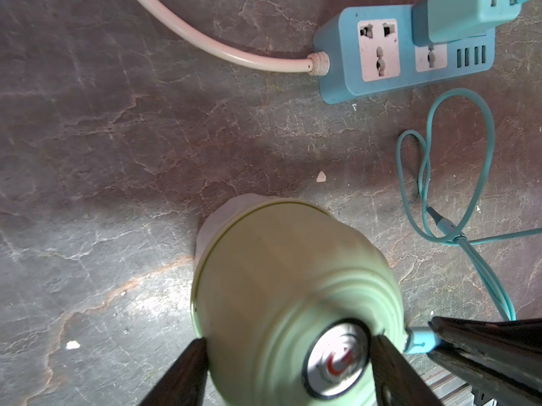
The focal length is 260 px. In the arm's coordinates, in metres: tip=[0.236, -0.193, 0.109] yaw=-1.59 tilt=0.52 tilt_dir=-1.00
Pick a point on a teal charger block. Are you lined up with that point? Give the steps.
Teal charger block: at (468, 14)
Where the gripper would land: (289, 350)
Gap right in the picture ≈ 0.128 m
Gap up in the picture ≈ 0.140 m
Picture right, in the arm's axes = (cos(yaw), sin(yaw)) = (cos(-1.59), sin(-1.59)) = (-0.019, -1.000)
Picture up, in the arm's axes = (-sin(yaw), cos(yaw)) = (1.000, -0.019)
Move = gap right · picture right + gap up · picture up = 0.128 · (-0.019, -1.000) + 0.140 · (1.000, -0.019) = (0.138, -0.131) m
Target = tip + move = (0.236, -0.193) + (0.138, -0.131) = (0.374, -0.324) m
Distance to move = √(0.138² + (-0.131)²) = 0.190 m
Lined up (within 0.02 m)? 0.190 ≥ 0.02, so no
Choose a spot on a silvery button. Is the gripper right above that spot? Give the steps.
Silvery button: at (336, 360)
Where the gripper would land: (289, 350)
Gap right in the picture ≈ 0.011 m
Gap up in the picture ≈ 0.002 m
Picture right, in the arm's axes = (cos(yaw), sin(yaw)) = (cos(-1.59), sin(-1.59)) = (-0.019, -1.000)
Picture up, in the arm's axes = (-sin(yaw), cos(yaw)) = (1.000, -0.019)
Move = gap right · picture right + gap up · picture up = 0.011 · (-0.019, -1.000) + 0.002 · (1.000, -0.019) = (0.002, -0.011) m
Target = tip + move = (0.236, -0.193) + (0.002, -0.011) = (0.238, -0.204) m
Distance to move = √(0.002² + (-0.011)²) = 0.011 m
Lined up (within 0.02 m)? 0.011 < 0.02, so yes
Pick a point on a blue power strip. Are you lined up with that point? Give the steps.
Blue power strip: at (406, 82)
Where the gripper would land: (289, 350)
Gap right in the picture ≈ 0.128 m
Gap up in the picture ≈ 0.113 m
Picture right, in the arm's axes = (cos(yaw), sin(yaw)) = (cos(-1.59), sin(-1.59)) = (-0.019, -1.000)
Picture up, in the arm's axes = (-sin(yaw), cos(yaw)) = (1.000, -0.019)
Move = gap right · picture right + gap up · picture up = 0.128 · (-0.019, -1.000) + 0.113 · (1.000, -0.019) = (0.111, -0.130) m
Target = tip + move = (0.236, -0.193) + (0.111, -0.130) = (0.347, -0.323) m
Distance to move = √(0.111² + (-0.130)²) = 0.171 m
Lined up (within 0.02 m)? 0.171 ≥ 0.02, so no
